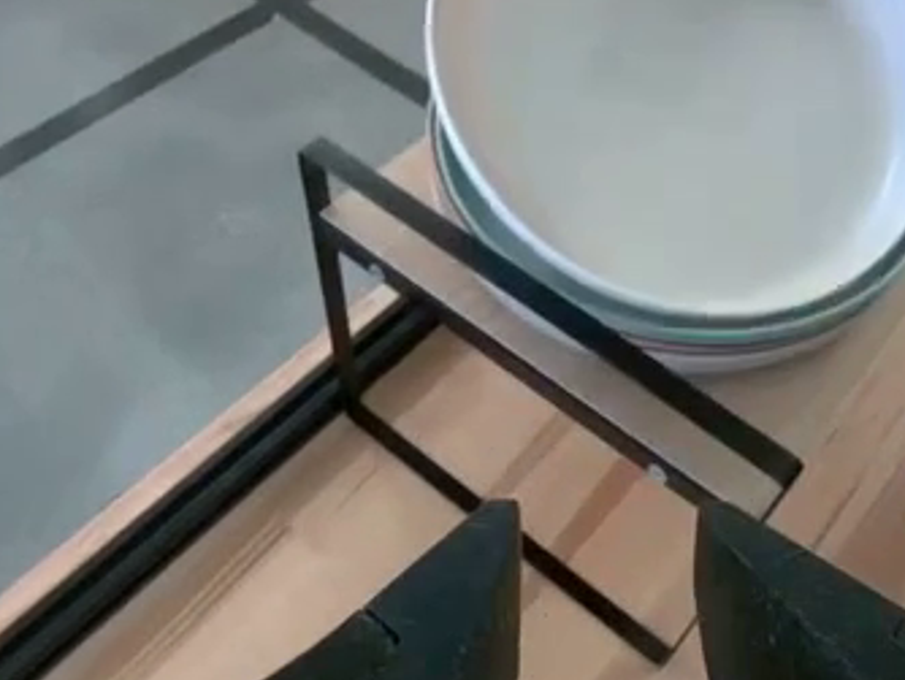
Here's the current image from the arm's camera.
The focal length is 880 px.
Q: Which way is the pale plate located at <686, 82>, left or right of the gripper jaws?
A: right
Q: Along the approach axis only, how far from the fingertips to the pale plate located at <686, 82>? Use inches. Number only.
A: 10.6
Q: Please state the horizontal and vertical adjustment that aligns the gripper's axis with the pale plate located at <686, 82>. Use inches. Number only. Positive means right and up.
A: [1.8, 2.0]
